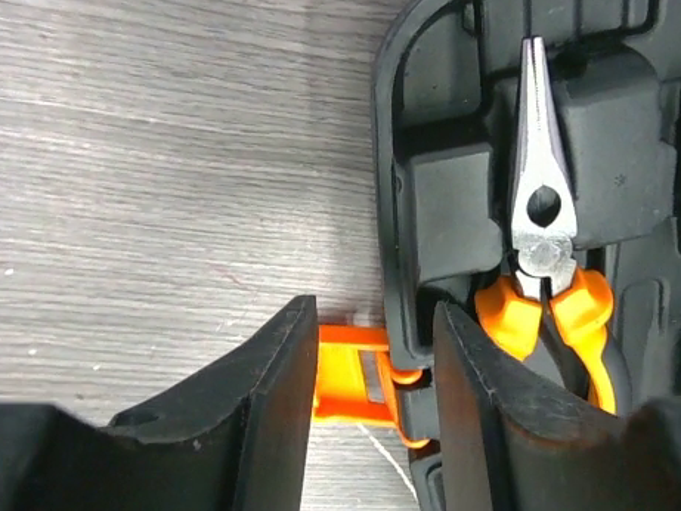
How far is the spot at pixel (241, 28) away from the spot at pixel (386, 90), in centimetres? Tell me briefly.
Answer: Around 4 cm.
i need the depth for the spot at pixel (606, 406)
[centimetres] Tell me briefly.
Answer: Estimated at 18 cm.
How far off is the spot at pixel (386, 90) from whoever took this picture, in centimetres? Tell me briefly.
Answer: The spot at pixel (386, 90) sits about 14 cm away.
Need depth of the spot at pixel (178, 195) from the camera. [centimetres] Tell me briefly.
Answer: 18 cm or so.
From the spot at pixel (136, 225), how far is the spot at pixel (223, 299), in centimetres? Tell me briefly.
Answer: About 4 cm, straight-line.
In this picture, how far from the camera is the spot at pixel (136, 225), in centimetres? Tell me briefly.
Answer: Approximately 18 cm.
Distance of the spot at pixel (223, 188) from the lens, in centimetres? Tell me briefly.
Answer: Looks like 18 cm.
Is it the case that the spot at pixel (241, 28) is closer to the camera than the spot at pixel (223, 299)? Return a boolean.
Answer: true
